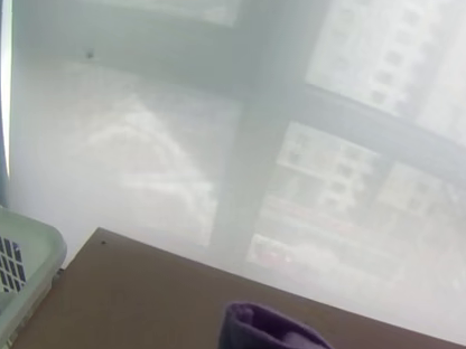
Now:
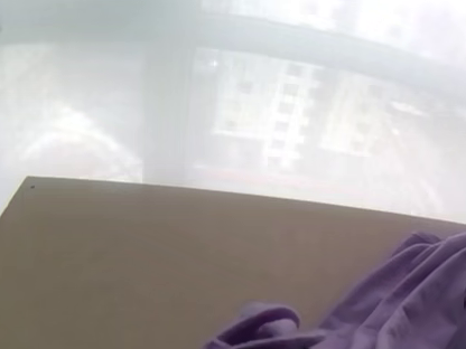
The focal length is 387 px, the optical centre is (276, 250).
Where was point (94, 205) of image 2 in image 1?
[163, 280]
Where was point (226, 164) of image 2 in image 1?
[296, 244]
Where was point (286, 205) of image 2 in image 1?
[352, 318]
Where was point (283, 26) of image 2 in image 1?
[384, 122]
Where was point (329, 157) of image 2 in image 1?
[399, 257]
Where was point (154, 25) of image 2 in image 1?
[253, 90]
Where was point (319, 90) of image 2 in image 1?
[405, 192]
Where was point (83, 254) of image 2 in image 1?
[146, 336]
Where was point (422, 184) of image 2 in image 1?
out of view
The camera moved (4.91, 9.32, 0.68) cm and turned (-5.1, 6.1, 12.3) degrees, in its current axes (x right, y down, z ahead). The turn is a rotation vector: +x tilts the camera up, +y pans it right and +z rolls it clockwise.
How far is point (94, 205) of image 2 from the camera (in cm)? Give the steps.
Match in image 1: (163, 280)
Lens distortion: too large to triangulate
Estimated depth ~ 46.8 cm
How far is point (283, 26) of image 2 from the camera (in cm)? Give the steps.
Match in image 1: (384, 122)
Lens distortion: too large to triangulate
Estimated depth ~ 58.6 cm
